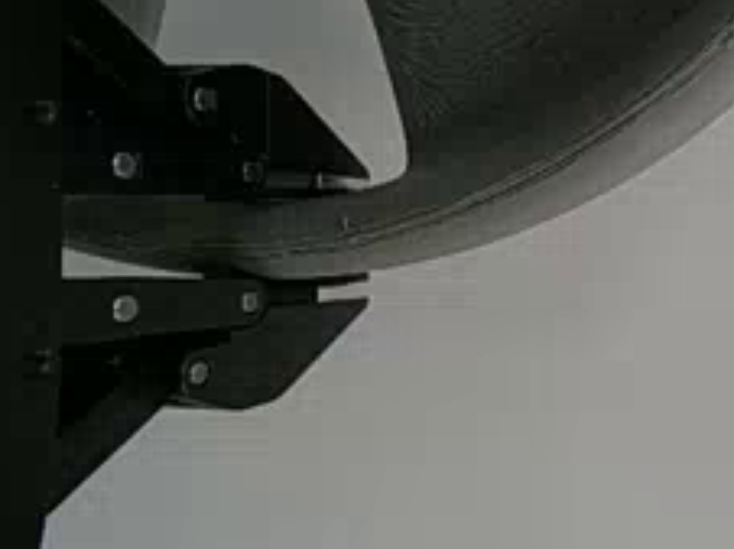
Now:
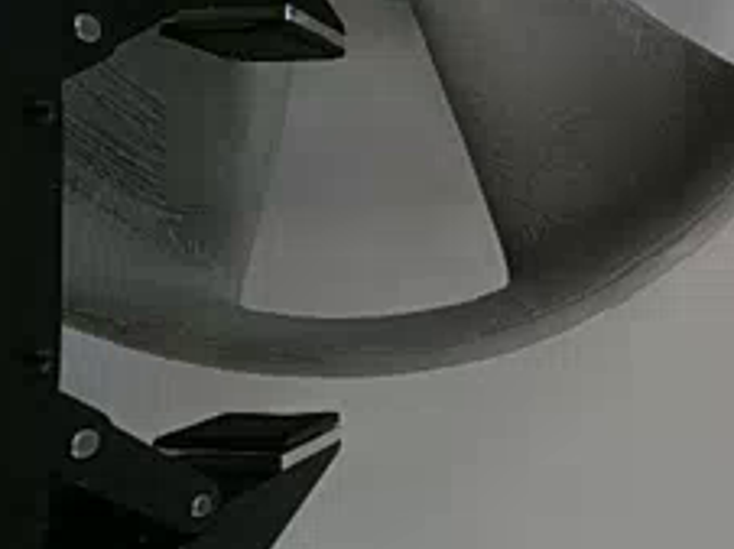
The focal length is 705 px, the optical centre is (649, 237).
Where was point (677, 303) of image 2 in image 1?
[684, 204]
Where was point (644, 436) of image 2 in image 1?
[646, 353]
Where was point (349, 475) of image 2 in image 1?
[328, 390]
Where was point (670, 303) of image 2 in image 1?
[676, 204]
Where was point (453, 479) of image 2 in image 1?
[438, 395]
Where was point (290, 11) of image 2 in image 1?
moved
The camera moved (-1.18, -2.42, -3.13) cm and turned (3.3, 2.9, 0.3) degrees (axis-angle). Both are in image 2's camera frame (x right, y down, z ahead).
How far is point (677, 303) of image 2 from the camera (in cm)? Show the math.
Same point in image 1: (684, 204)
Lens distortion: small
Corrected for the turn = (684, 204) rotated by (-3.3, -2.9, -0.3) degrees = (648, 245)
Parallax in y = 245 − 303 = -58 px
Pixels from centre = 245 − 237 = 8 px
Depth = (focal length × move down − pixels from centre × move ahead) / parallax = (705 × (-2.42) − 8 × (-3.13)) / (-58) = (-1706.1 − (-25.04)) / (-58) = -1681.06 / (-58) = 29.0 cm
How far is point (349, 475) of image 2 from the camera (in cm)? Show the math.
Same point in image 1: (328, 390)
Lens distortion: small
Corrected for the turn = (328, 390) rotated by (-3.3, -2.9, -0.3) degrees = (280, 439)
Parallax in x = 280 − 349 = -69 px
Pixels from centre = 280 − 649 = -369 px
Depth = (focal length × move right − pixels from centre × move ahead) / parallax = (705 × (-1.18) − (-369) × (-3.13)) / (-69) = (-831.9 − 1154.97) / (-69) = -1986.87 / (-69) = 28.8 cm
